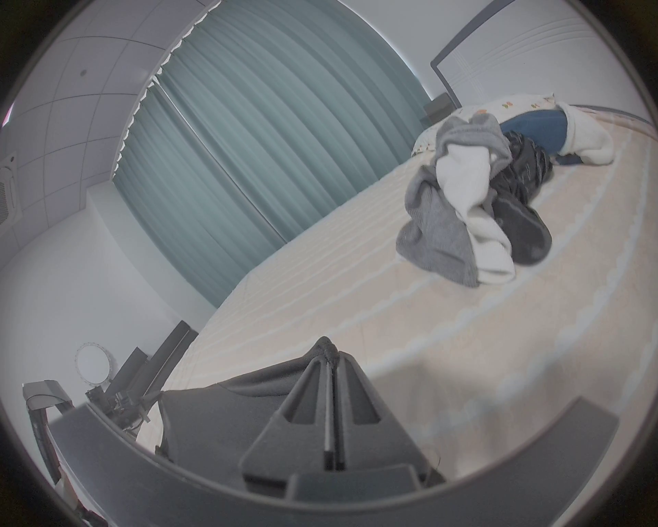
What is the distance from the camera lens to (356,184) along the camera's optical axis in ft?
4.513

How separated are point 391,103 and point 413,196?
150.7cm

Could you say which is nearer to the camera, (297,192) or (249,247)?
(297,192)

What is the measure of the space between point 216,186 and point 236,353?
167.2 cm

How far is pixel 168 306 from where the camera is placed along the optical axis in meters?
1.748

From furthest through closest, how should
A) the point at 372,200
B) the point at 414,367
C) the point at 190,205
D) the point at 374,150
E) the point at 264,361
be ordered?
the point at 190,205 > the point at 374,150 > the point at 372,200 > the point at 264,361 > the point at 414,367

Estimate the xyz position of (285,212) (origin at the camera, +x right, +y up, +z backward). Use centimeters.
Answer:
(-39.3, 46.2, -155.1)

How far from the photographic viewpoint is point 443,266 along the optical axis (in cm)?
19.1

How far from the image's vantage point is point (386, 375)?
15.4 centimetres

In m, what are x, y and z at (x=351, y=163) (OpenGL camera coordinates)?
(0.183, 0.802, -1.318)

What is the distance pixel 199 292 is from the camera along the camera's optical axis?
2.149 meters

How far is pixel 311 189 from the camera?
143.9cm

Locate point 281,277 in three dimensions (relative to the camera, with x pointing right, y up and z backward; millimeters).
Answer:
(-187, -57, -690)

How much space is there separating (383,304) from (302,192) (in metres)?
1.421

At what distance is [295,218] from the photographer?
1.563m

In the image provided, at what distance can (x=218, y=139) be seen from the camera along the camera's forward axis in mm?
1245

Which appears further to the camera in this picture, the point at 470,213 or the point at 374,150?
the point at 374,150

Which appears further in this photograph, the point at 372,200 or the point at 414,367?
the point at 372,200

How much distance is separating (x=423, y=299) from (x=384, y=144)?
1473mm

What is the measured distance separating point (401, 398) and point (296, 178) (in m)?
1.569

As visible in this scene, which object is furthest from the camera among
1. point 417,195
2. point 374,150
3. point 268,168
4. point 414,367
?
point 268,168

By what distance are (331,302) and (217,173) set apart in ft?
5.852

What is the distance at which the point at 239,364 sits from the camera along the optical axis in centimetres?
35.8
